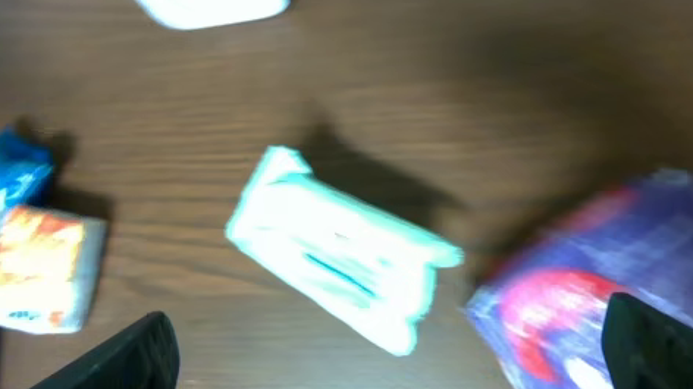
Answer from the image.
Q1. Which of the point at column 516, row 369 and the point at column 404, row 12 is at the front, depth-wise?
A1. point at column 516, row 369

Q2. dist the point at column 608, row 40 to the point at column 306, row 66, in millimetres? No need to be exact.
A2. 192

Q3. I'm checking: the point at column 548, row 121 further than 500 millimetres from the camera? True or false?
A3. False.

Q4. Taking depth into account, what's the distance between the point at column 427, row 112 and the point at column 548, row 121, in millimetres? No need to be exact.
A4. 73

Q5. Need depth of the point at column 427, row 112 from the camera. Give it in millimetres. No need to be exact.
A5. 296

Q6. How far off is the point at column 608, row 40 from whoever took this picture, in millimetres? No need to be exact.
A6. 278

